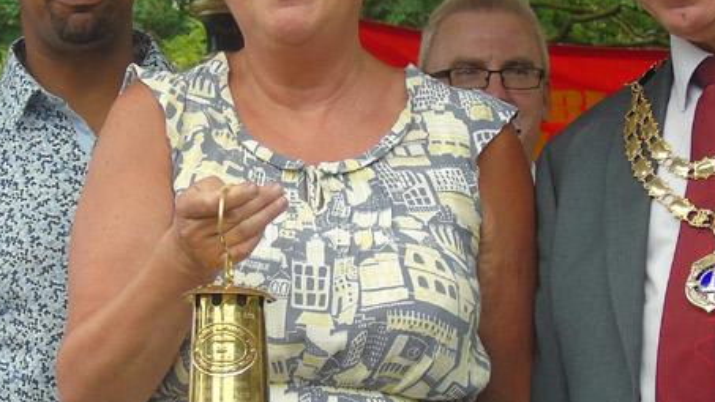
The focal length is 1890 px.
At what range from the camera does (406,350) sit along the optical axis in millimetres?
3283

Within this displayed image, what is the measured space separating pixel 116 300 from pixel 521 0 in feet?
8.44

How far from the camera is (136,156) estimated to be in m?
3.40

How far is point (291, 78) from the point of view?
140 inches

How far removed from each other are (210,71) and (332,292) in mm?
565

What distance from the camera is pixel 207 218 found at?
2882mm

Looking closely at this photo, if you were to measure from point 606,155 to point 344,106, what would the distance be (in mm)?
520

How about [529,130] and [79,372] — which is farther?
[529,130]

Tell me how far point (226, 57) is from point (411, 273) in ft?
2.09

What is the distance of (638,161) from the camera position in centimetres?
358

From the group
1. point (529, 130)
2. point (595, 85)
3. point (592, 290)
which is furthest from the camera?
point (595, 85)

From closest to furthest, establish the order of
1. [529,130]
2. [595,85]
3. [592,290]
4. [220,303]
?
[220,303] → [592,290] → [529,130] → [595,85]

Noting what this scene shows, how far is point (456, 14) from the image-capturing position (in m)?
5.42

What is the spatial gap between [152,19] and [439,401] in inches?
394

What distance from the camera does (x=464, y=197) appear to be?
11.4ft

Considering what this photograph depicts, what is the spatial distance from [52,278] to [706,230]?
1.29m

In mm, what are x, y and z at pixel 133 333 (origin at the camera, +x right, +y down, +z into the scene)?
(-373, 221, 3129)

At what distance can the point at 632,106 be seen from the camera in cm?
373

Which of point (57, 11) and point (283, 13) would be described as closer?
point (283, 13)

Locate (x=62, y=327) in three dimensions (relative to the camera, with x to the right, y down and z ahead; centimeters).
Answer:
(-59, 25, 374)

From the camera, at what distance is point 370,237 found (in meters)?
3.32

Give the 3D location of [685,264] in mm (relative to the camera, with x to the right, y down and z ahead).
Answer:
(577, 111, 3380)

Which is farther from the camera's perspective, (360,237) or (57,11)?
(57,11)
